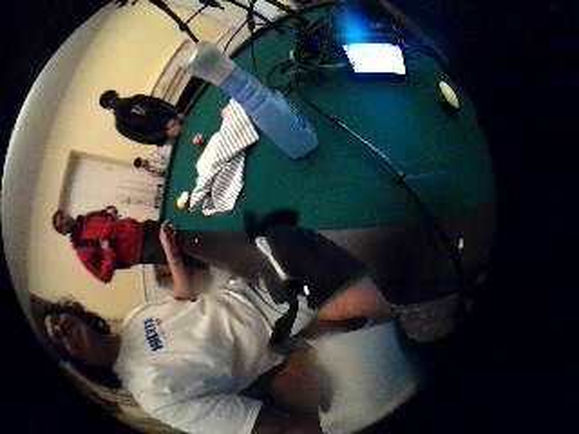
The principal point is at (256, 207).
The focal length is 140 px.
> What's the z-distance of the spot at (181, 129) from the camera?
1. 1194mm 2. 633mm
1
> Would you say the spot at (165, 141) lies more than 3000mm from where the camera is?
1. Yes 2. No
2
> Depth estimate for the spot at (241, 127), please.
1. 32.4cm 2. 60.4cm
1
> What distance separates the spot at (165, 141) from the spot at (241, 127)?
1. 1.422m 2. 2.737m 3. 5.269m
1
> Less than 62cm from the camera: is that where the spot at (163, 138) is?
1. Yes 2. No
2
